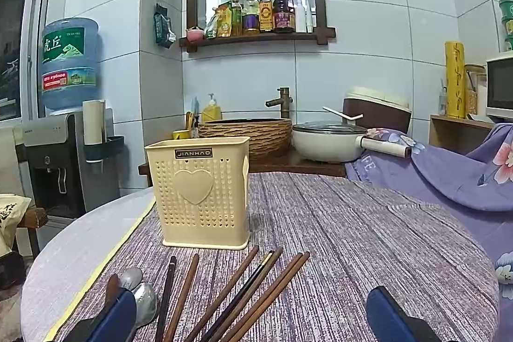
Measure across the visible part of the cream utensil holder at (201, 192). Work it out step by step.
Real size ≈ 13.6 cm
Edge pixels: (154, 192), (247, 192)
Size in pixels = 247 - 154 = 93 px
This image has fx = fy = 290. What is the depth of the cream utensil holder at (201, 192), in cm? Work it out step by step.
Distance from the camera = focal length × real size / size in pixels = 290 × 13.6 / 93 = 42.4 cm
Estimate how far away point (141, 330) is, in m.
0.253
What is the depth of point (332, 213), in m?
0.533
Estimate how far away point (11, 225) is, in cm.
50.5
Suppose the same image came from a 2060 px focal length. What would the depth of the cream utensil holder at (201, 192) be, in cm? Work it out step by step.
Distance from the camera = focal length × real size / size in pixels = 2060 × 13.6 / 93 = 301.2 cm
